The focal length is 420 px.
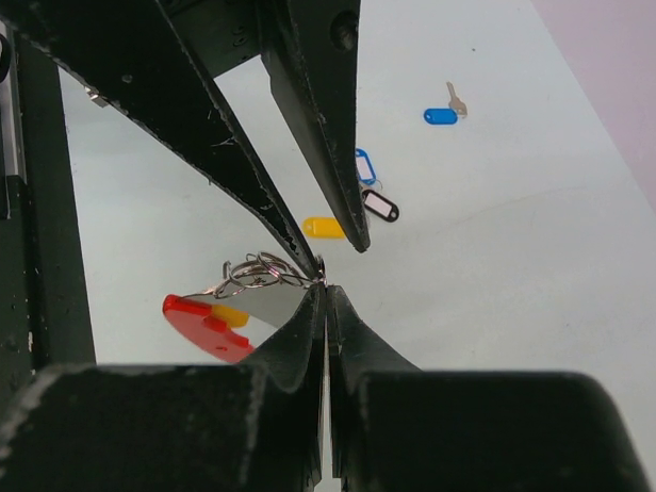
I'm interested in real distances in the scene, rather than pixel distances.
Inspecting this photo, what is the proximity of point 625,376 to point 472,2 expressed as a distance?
1.829ft

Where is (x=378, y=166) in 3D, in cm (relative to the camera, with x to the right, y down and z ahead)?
(5.7, -9.0, 47.4)

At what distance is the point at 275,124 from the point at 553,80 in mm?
439

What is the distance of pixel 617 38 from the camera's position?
566 mm

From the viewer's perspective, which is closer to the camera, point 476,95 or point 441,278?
point 441,278

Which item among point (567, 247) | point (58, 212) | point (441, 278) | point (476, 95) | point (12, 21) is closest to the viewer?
point (12, 21)

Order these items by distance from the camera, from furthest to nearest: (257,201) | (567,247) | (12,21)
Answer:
1. (567,247)
2. (257,201)
3. (12,21)

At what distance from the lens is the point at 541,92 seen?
598 millimetres

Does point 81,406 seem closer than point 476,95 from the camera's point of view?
Yes

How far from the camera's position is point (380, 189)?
0.462m

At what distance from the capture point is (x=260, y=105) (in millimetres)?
461

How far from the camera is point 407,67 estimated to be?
1.784ft

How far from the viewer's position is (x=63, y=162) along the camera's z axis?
387 millimetres

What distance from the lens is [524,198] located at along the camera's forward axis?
0.514 meters

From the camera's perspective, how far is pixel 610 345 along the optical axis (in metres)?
0.466

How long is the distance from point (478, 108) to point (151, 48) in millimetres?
546

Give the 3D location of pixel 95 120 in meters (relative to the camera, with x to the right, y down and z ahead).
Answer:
(-0.228, -0.123, 0.405)

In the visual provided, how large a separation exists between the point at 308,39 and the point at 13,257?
35.9cm

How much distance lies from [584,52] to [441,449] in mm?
754

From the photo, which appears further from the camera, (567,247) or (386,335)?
(567,247)

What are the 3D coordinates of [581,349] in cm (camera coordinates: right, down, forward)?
(28.0, 11.5, 45.4)

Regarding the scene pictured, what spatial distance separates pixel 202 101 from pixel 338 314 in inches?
2.42

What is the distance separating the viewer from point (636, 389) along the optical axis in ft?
1.487
